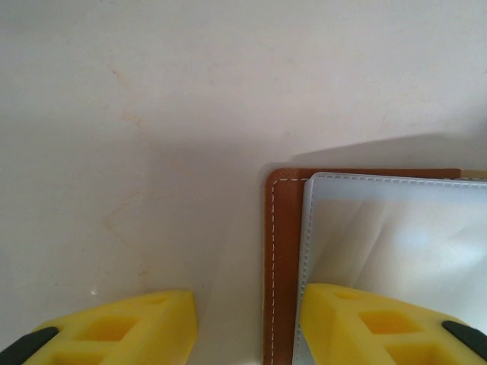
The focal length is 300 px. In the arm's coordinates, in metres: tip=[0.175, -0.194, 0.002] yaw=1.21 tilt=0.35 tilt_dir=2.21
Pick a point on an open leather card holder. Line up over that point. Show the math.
Open leather card holder: pixel (283, 252)
Spot straight below the gripper: (248, 293)
Error right in the picture ~ 0.007 m
Error up in the picture ~ 0.018 m
Picture right, in the arm's axes = (cos(yaw), sin(yaw)) = (cos(1.21), sin(1.21)) = (0.353, 0.936)
Picture up, in the arm's axes = (-sin(yaw), cos(yaw)) = (-0.936, 0.353)
Move = error right * picture right + error up * picture up = 0.007 * (0.353, 0.936) + 0.018 * (-0.936, 0.353) = (-0.014, 0.013) m
Target = tip + move = (0.175, -0.194) + (-0.014, 0.013) = (0.161, -0.181) m
Distance to move = sqrt((-0.014)**2 + 0.013**2) = 0.019 m
Lined up before the move (within 0.02 m)? 0.019 < 0.02, so yes
